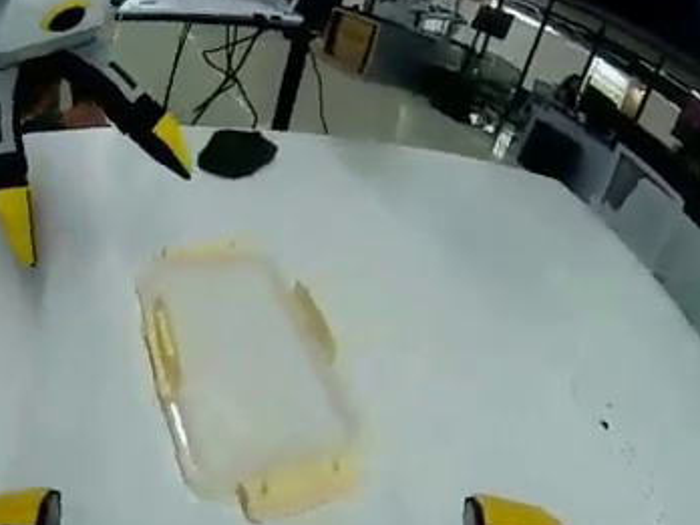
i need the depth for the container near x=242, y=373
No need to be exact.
25 cm
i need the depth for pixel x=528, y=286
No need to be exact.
47 cm
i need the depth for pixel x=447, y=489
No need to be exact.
23 cm
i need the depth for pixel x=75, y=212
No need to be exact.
30 cm
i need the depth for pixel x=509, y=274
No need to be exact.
47 cm
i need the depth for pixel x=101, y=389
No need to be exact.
20 cm
